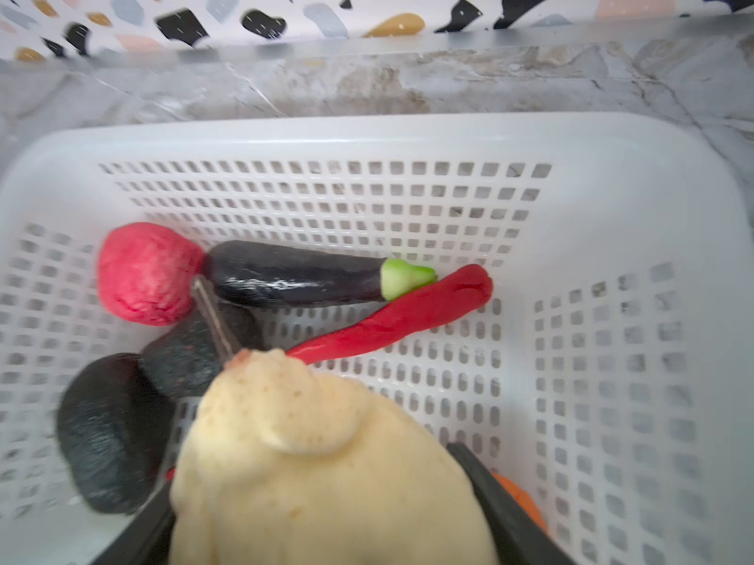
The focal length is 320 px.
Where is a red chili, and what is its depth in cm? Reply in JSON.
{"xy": [401, 313], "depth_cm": 19.9}
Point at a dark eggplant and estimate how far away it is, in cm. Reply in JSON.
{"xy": [293, 273], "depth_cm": 20.3}
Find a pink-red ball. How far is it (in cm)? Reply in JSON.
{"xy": [149, 273], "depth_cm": 19.9}
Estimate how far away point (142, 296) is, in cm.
19.9
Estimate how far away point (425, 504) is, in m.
0.061
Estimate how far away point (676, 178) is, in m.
0.110
